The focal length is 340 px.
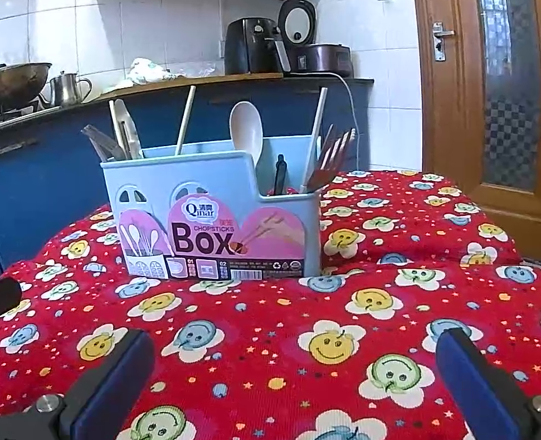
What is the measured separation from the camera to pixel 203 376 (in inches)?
6.86

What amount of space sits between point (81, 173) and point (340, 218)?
656 mm

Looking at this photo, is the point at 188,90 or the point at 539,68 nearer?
the point at 188,90

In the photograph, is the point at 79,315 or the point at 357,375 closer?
the point at 357,375

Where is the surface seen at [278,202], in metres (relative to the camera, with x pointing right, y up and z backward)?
(0.006, 0.013, -0.255)

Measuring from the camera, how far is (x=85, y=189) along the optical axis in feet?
2.45

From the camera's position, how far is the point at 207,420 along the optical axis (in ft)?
0.47

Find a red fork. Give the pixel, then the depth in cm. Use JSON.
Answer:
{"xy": [332, 158], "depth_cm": 23.5}

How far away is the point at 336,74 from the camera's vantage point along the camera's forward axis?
57.04 inches

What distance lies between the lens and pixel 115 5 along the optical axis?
108.6cm

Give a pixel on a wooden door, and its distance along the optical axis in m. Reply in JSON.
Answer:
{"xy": [504, 40], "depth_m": 1.019}

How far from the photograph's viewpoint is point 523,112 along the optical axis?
1.08 m

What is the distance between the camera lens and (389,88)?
1.49 metres

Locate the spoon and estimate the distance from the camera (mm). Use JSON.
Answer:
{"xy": [247, 131], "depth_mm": 293}

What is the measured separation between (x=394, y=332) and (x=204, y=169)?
0.17 m

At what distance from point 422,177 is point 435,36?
1.12 m

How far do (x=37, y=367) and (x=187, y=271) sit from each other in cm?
15.3

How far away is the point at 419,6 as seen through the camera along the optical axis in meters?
1.21

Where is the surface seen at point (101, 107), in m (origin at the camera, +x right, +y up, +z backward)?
(-0.415, 0.275, -0.732)

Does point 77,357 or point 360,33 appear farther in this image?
point 360,33
